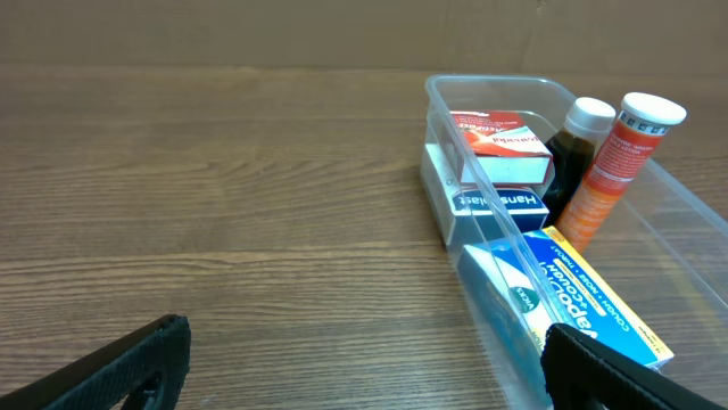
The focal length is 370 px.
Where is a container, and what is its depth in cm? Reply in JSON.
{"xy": [655, 252], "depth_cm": 23.1}
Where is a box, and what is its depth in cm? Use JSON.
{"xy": [456, 198], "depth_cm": 29.0}
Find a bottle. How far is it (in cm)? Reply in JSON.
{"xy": [589, 117], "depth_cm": 26.8}
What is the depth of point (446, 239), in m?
0.310
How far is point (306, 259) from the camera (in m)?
0.296
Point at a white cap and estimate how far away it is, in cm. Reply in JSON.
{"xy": [653, 108], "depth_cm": 22.1}
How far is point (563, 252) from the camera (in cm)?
27.0
